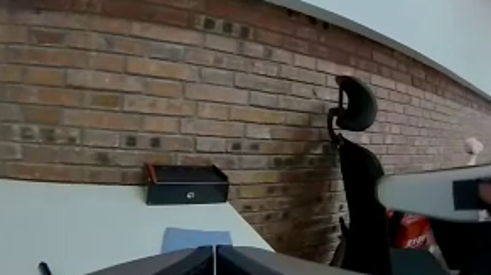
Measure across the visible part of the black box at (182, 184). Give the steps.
Physical size ≈ 24.2 cm
Edges: (145, 184), (228, 184)
Apparent size = 228 − 145 = 83 px
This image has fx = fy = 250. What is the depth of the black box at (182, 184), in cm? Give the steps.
Depth = focal length × physical size ÷ apparent size = 250 × 24.2 ÷ 83 = 72.9 cm
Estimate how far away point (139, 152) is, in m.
0.799
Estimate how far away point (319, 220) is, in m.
1.105
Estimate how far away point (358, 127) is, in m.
0.695
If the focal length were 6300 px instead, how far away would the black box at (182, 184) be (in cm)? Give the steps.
Depth = focal length × physical size ÷ apparent size = 6300 × 24.2 ÷ 83 = 1836.9 cm
